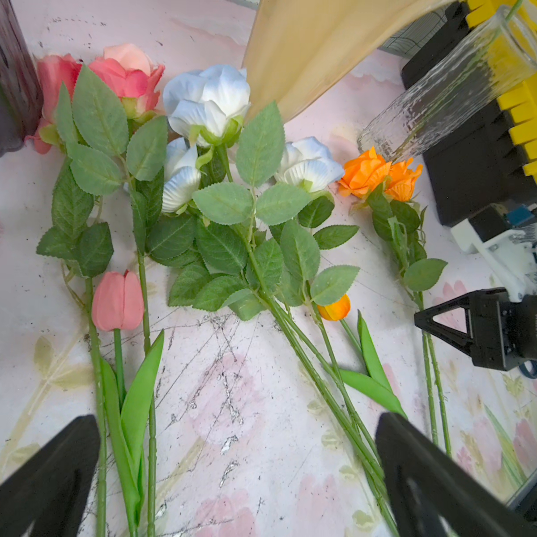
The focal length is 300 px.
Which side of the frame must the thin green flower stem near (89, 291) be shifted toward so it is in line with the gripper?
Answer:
right
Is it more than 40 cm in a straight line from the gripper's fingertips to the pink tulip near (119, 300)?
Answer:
nope
